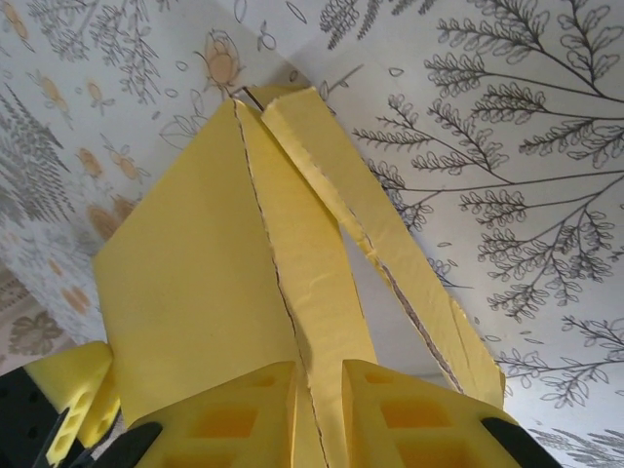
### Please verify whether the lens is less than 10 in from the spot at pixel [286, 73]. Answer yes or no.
Yes

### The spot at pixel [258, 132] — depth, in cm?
About 10.7 cm.

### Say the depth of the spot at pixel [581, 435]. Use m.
The depth is 0.150 m.

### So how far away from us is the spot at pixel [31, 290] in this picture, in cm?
I'd say 50.8 cm.

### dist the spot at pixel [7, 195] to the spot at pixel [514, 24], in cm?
Roughly 41.8 cm in a straight line.

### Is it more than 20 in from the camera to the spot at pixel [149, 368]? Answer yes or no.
No

